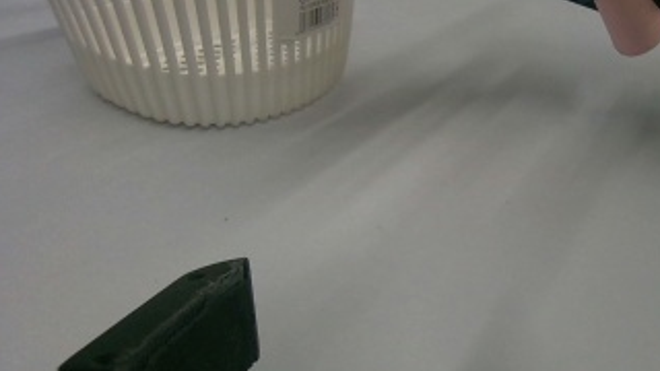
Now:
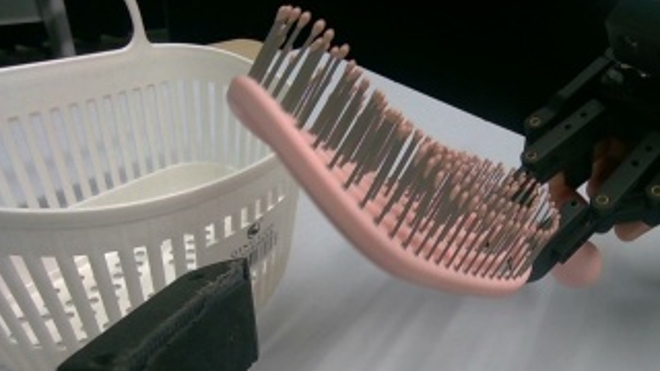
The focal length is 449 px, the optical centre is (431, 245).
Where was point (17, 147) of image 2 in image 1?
out of view
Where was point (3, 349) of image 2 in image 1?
[119, 76]
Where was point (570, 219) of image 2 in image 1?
out of view
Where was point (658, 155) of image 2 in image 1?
out of view
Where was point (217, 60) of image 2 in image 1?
out of view
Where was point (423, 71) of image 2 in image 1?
out of view
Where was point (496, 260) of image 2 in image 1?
out of view
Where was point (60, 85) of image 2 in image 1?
out of view
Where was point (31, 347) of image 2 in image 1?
[143, 69]
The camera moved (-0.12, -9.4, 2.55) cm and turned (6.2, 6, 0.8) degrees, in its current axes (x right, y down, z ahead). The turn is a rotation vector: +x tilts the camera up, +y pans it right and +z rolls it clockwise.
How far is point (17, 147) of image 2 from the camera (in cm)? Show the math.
Same point in image 1: out of view, so can't triangulate
Estimated depth ≈ 19.3 cm
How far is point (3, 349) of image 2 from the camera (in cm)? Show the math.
Same point in image 1: (119, 76)
Lens distortion: small
Corrected for the turn = (119, 76) rotated by (-6.2, -6, -0.8) degrees = (54, 123)
Parallax in y = 123 - 349 = -226 px
Pixels from centre = 123 - 245 = -122 px
Depth = (focal length × move down - pixels from centre × move ahead) / parallax = (449 × (-9.4) - (-122) × 2.55) / (-226) = (-4220.6 - (-311.1)) / (-226) = -3909.5 / (-226) = 17.3 cm
